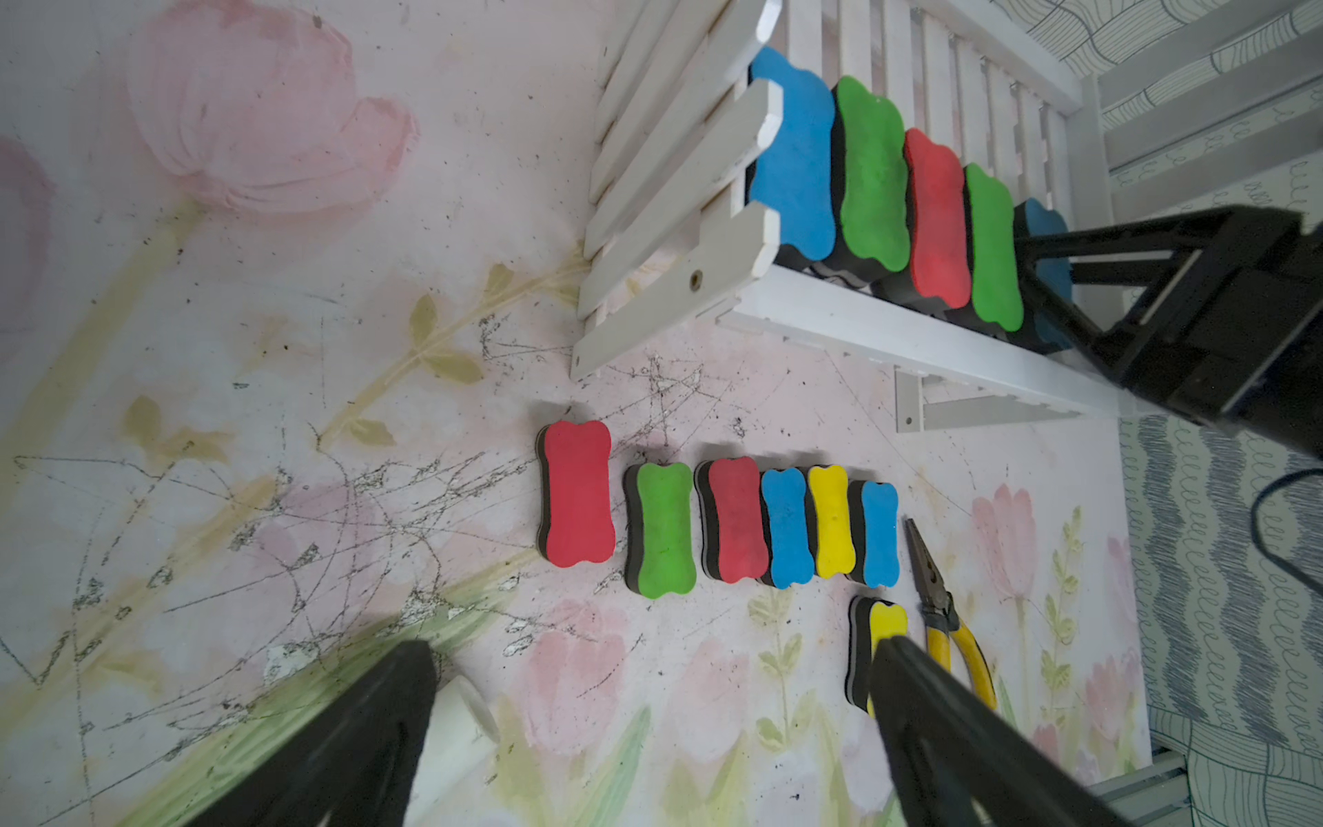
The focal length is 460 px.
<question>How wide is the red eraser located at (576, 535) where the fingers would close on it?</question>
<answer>3.4 centimeters</answer>
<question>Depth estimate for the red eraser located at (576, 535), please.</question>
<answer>24.2 centimeters</answer>
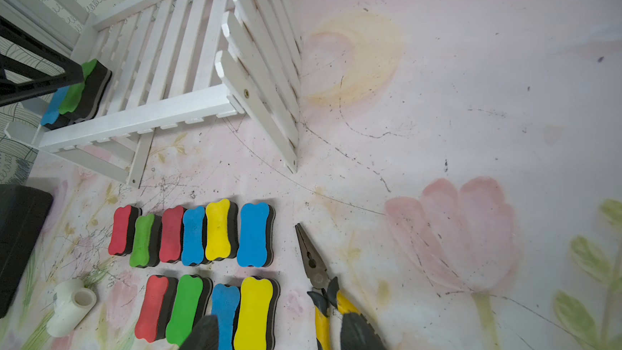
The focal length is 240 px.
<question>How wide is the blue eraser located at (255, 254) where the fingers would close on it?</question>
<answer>3.7 centimeters</answer>
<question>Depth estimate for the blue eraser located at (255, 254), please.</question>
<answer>27.4 centimeters</answer>
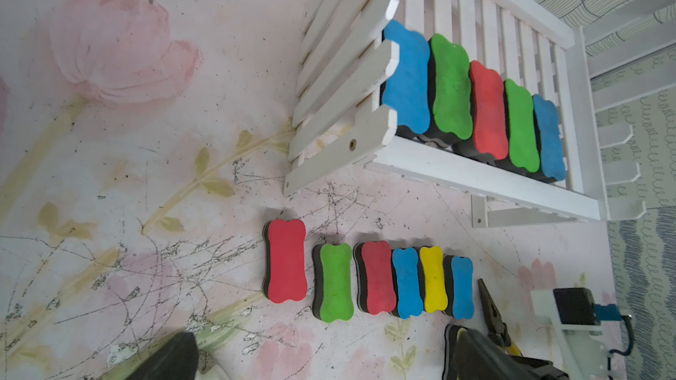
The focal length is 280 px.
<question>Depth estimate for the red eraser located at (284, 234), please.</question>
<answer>25.8 centimeters</answer>
